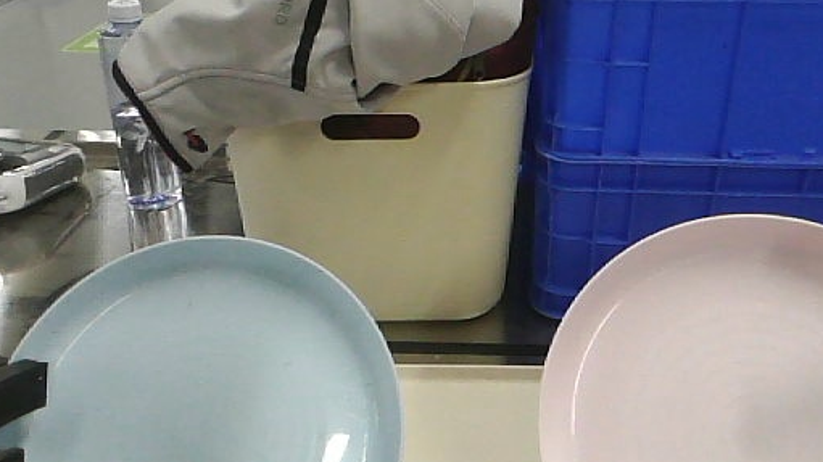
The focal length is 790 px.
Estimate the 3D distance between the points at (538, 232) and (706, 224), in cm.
34.7
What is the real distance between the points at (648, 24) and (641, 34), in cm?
0.8
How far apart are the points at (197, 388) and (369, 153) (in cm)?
27.8
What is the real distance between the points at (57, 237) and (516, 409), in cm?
54.8
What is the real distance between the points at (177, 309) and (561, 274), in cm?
38.1
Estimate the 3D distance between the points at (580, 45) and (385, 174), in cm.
18.3
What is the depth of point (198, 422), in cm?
37.8
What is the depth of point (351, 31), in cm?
49.1
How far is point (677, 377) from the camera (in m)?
0.354
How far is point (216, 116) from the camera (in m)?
0.527
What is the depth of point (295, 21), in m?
0.491
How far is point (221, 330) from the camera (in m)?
0.394
